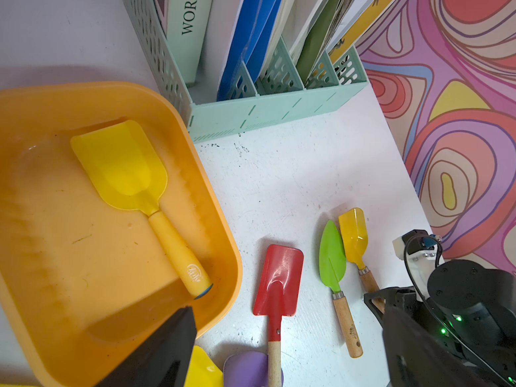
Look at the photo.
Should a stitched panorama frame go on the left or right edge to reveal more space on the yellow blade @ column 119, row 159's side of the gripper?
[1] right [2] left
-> 2
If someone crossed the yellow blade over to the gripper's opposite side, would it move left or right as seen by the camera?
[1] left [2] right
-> 2
